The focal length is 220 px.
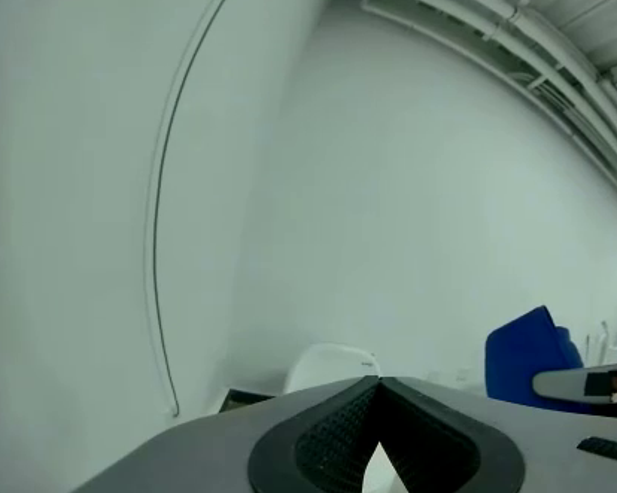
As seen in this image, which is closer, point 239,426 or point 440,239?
point 239,426

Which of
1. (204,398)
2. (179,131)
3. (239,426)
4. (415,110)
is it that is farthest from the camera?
(415,110)

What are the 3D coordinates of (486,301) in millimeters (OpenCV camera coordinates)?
(1187, 367, 1178)

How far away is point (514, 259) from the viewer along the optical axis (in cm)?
116.2

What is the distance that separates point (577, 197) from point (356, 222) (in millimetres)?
2148

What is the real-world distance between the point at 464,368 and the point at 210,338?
1.603 meters

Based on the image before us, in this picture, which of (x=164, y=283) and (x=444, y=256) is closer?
(x=164, y=283)

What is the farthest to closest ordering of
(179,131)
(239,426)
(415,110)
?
(415,110)
(179,131)
(239,426)

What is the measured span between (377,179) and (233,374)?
1406 mm

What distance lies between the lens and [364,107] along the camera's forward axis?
1193 mm

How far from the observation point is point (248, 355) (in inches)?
48.69

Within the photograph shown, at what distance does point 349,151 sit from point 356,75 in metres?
0.515

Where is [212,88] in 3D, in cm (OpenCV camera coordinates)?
(-29.0, -43.9, 58.4)

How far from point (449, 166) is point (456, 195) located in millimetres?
196

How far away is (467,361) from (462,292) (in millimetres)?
535

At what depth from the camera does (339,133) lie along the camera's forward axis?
120.2cm

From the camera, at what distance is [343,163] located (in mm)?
1204

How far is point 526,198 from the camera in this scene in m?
1.151

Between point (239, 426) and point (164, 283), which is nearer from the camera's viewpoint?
point (239, 426)

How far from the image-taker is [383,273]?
120.2 centimetres

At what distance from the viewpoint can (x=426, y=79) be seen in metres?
1.176

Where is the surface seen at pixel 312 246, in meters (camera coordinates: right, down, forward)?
(0.019, 0.000, 1.218)

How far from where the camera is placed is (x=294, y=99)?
3.956 ft
